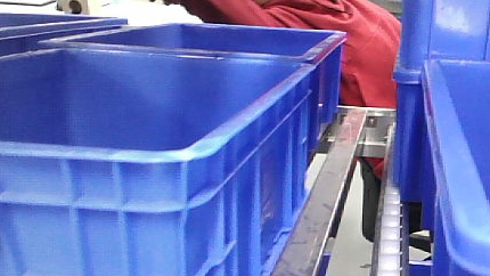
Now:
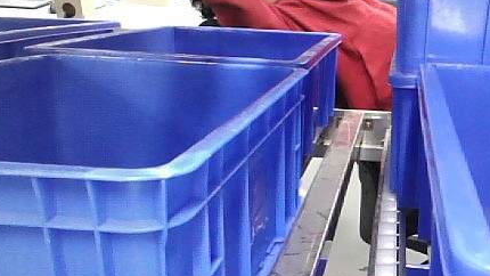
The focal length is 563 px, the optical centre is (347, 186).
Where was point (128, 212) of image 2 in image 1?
[150, 193]
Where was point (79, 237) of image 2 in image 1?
[102, 217]
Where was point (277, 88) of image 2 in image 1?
[286, 81]
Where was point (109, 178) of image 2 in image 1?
[135, 160]
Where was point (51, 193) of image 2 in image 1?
[78, 174]
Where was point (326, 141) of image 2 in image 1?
[330, 138]
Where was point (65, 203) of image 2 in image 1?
[91, 184]
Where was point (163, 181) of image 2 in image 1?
[184, 164]
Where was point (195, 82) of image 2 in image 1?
[204, 77]
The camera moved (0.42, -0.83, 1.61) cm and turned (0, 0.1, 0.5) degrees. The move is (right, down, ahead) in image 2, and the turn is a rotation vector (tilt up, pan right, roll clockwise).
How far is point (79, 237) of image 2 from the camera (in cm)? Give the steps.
Same point in image 1: (102, 217)
Lens distortion: small
Without the rotation = (102, 217) rotated by (0, -0.1, -0.5) degrees = (101, 219)
Shift in x = 101 - 79 = 22 px
Pixels from centre = 101 - 347 = -246 px
Depth = (focal length * move right - pixels from centre * move ahead) / shift = (563 * 0.42 - (-246) * 1.61) / 22 = (236.46 - (-396.06)) / 22 = 632.52 / 22 = 28.8 cm
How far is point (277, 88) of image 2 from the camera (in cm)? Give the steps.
Same point in image 1: (286, 81)
Lens distortion: small
Without the rotation = (286, 81) rotated by (0, -0.1, -0.5) degrees = (284, 82)
Shift in x = 284 - 277 = 7 px, too small to triangulate
Depth by eye: about 51.6 cm
